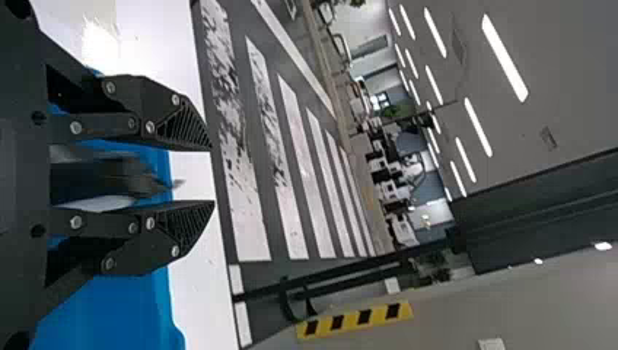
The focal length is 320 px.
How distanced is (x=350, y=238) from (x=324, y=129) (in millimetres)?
1939

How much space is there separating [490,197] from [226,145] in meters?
1.586

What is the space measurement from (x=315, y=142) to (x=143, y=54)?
4093mm

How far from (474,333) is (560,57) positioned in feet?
8.801

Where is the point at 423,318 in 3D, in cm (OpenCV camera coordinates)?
(67.4, 89.5, 193.9)

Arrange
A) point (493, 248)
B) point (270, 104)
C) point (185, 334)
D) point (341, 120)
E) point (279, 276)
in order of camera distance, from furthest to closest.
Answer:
point (341, 120) > point (270, 104) > point (279, 276) > point (493, 248) > point (185, 334)

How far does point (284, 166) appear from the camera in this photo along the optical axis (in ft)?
10.003

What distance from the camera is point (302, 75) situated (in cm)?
519.0

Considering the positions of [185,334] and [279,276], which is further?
[279,276]

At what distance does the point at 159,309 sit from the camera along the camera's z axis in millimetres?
239

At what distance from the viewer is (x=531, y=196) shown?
130.6cm

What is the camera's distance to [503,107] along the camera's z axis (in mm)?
4616

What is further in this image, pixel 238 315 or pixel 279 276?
pixel 279 276

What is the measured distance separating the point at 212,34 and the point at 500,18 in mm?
3373

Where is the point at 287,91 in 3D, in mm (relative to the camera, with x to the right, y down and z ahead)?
(-330, -1046, 4016)

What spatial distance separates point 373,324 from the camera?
6.655ft

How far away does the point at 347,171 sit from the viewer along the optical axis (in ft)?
20.444

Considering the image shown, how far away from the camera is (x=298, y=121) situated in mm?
3962

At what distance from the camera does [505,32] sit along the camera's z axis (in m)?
3.770

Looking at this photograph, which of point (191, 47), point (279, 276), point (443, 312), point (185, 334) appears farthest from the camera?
point (279, 276)

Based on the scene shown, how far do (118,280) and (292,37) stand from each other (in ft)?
18.844

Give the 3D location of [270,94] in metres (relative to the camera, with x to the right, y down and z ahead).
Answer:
(-0.460, -0.841, 3.347)

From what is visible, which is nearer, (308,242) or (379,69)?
(308,242)
